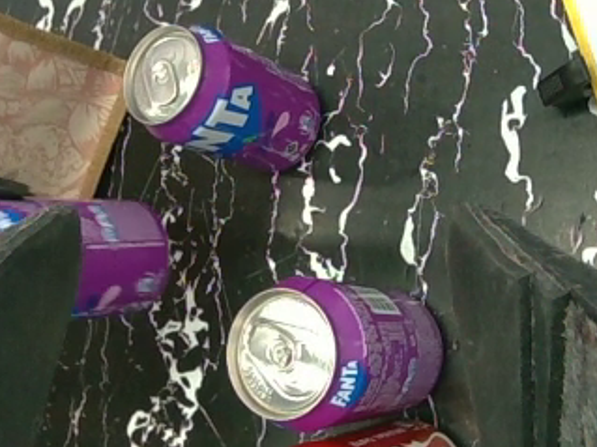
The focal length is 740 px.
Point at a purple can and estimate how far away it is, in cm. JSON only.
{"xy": [326, 352], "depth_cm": 30.0}
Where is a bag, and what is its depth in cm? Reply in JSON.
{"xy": [6, 98], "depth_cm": 49.9}
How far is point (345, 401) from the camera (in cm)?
30.2
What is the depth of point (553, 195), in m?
0.377
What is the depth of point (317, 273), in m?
0.441
